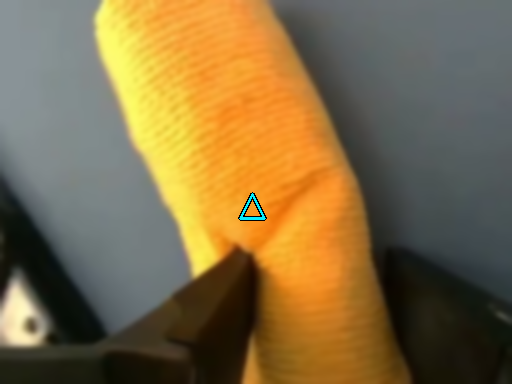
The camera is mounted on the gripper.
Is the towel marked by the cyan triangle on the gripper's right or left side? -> left
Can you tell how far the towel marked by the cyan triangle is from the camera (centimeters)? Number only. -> 9.1
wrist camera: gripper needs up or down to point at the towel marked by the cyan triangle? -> up
